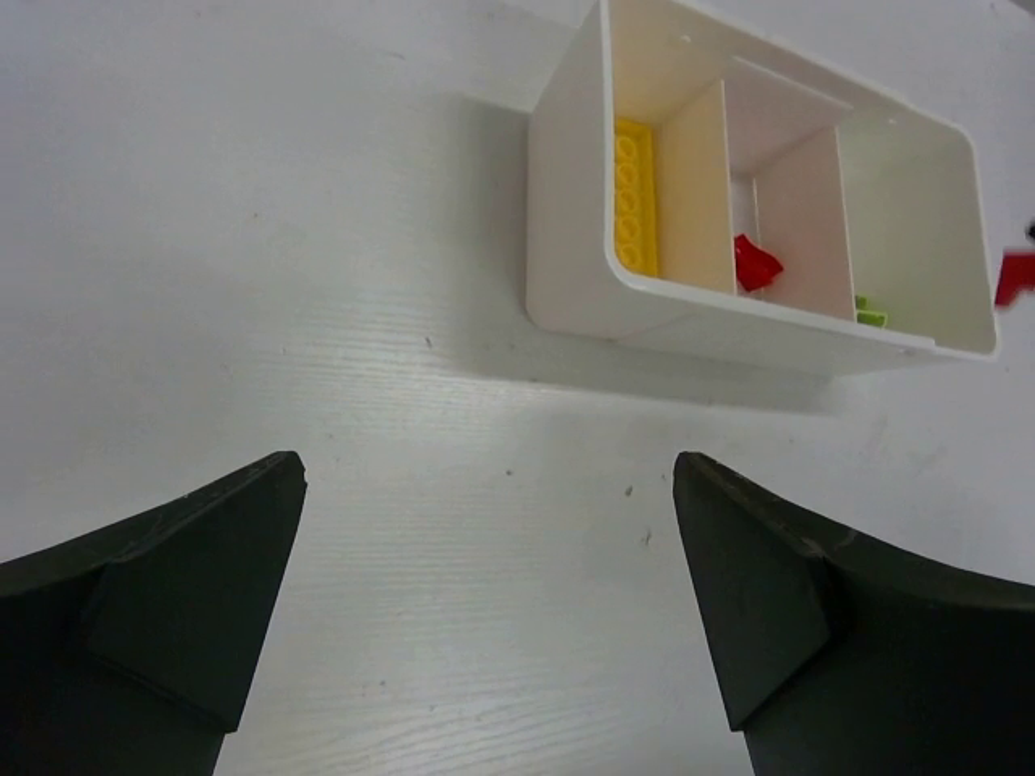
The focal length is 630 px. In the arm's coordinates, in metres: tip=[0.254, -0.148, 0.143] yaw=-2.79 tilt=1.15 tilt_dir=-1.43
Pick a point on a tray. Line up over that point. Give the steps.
Tray: at (566, 227)
Where the gripper would land: (368, 498)
Gap right in the image ≈ 0.066 m
Gap up in the image ≈ 0.114 m
Image right, in the arm's axes = (cos(yaw), sin(yaw)) = (cos(-2.79), sin(-2.79)) = (-0.939, -0.344)
Image up, in the arm's axes = (-sin(yaw), cos(yaw)) = (0.344, -0.939)
Move = gap right × image right + gap up × image up = 0.066 × (-0.939, -0.344) + 0.114 × (0.344, -0.939) = (-0.023, -0.130) m
Goal = tip + move = (0.254, -0.148) + (-0.023, -0.130) = (0.231, -0.278) m
Distance to move = √((-0.023)² + (-0.130)²) = 0.132 m
Lined up before moving (within 0.02 m)? 0.132 ≥ 0.02, so no
